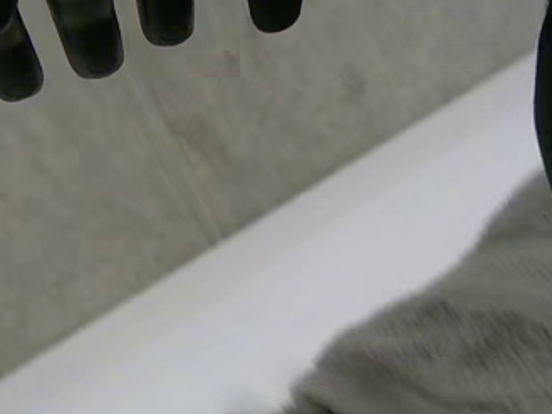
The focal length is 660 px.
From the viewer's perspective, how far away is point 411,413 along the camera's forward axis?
0.20m

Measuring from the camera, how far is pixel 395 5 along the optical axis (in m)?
0.73

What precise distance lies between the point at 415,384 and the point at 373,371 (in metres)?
0.02

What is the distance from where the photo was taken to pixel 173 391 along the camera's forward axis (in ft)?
1.19

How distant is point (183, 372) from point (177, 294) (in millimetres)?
181

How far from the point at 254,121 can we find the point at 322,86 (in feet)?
0.28

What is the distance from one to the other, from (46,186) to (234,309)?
254 mm

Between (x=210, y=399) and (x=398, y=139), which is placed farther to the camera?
(x=398, y=139)

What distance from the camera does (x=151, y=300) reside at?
58.6cm

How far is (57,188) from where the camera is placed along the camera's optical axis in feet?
2.00

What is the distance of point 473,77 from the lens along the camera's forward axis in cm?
77.7

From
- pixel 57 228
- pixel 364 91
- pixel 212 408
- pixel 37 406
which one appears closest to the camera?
pixel 212 408

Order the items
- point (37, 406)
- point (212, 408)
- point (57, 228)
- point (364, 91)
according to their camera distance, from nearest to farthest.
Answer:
point (212, 408) → point (37, 406) → point (57, 228) → point (364, 91)

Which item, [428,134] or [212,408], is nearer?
[212,408]

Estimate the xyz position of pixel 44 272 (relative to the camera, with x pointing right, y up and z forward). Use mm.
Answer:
(-212, -61, 607)

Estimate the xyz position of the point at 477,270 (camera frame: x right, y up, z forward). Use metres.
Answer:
(0.079, -0.025, 0.256)

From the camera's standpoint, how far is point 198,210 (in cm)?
66.0

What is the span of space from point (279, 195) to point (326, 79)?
13.3cm

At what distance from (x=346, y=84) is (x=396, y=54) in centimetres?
7.2

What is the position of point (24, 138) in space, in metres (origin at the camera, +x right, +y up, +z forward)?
(-0.223, 0.060, 0.599)

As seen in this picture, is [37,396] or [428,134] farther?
[428,134]

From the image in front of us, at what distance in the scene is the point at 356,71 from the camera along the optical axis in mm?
720

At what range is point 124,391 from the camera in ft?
1.32
